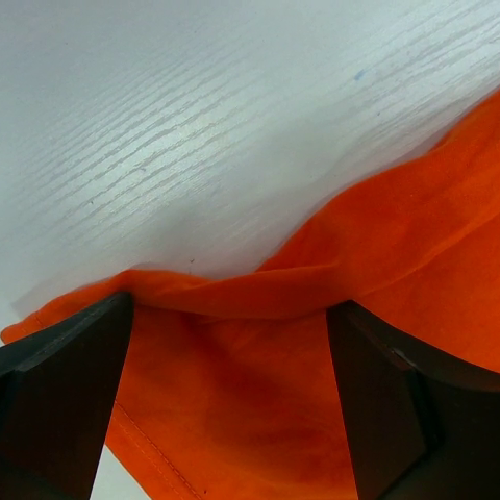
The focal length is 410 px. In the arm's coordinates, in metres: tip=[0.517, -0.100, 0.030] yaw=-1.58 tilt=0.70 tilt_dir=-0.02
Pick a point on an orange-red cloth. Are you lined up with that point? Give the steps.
Orange-red cloth: pixel (456, 244)
Spot straight below the gripper: (227, 302)
Offset right in the image ≈ 0.083 m
Offset up in the image ≈ 0.023 m
Image right, in the arm's axes = (cos(yaw), sin(yaw)) = (cos(-1.58), sin(-1.58)) = (-0.009, -1.000)
Image up, in the arm's axes = (-sin(yaw), cos(yaw)) = (1.000, -0.009)
Move = offset right × image right + offset up × image up = 0.083 × (-0.009, -1.000) + 0.023 × (1.000, -0.009) = (0.022, -0.083) m
Target = tip + move = (0.517, -0.100) + (0.022, -0.083) = (0.539, -0.183) m
Distance to move = √(0.022² + (-0.083)²) = 0.086 m
Lined up (within 0.02 m)? 0.086 ≥ 0.02, so no
